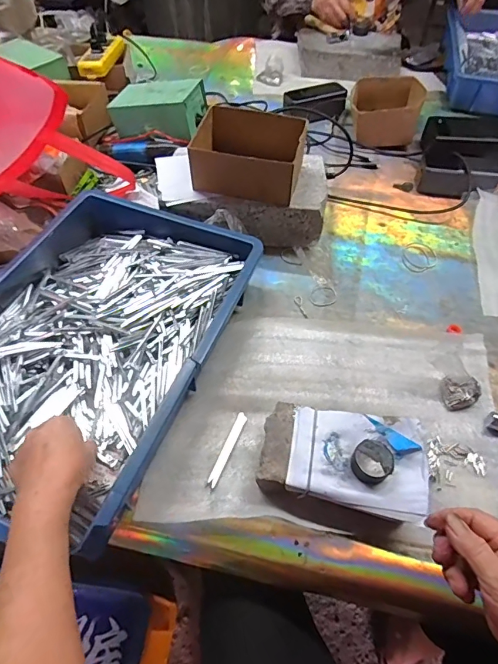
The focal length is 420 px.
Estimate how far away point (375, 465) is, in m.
0.421
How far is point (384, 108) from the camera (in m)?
0.826
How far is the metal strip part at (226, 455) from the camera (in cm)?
49.0
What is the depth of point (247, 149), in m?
0.595
